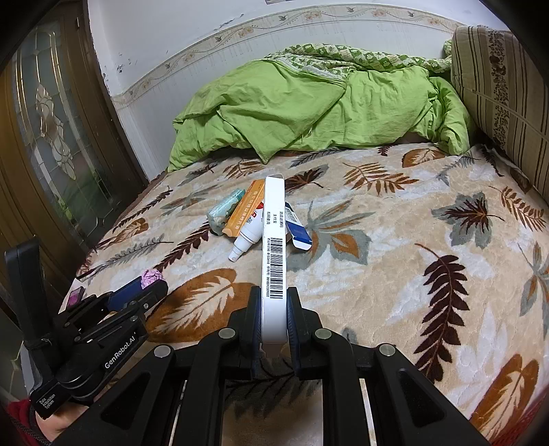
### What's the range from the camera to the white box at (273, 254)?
12.0cm

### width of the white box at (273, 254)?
1.4cm

